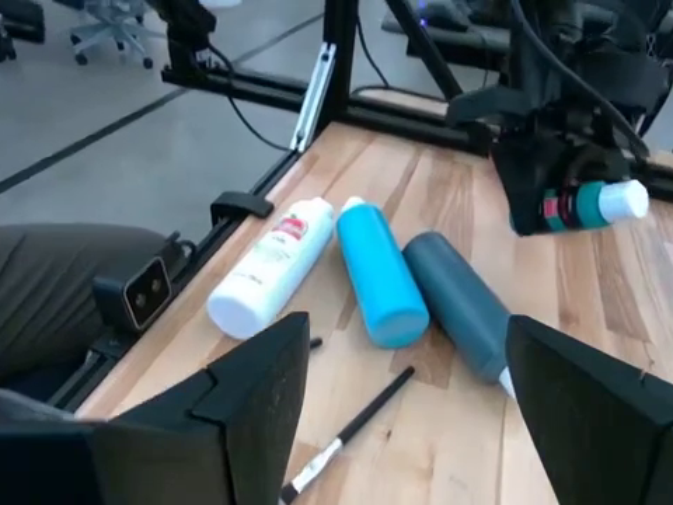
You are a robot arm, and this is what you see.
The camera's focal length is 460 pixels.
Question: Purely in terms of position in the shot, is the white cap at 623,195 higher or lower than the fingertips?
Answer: In the shot, the white cap at 623,195 appears higher than the fingertips.

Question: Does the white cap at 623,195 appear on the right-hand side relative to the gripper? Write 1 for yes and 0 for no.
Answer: 1

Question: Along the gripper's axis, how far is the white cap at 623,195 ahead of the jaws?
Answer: 20.8cm ahead.

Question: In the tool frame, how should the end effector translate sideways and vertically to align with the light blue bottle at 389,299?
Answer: Go 0.7cm to the right and 9.7cm down.

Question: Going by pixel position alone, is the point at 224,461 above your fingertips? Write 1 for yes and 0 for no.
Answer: 0.

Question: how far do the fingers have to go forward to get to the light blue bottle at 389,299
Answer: 21.5cm more.

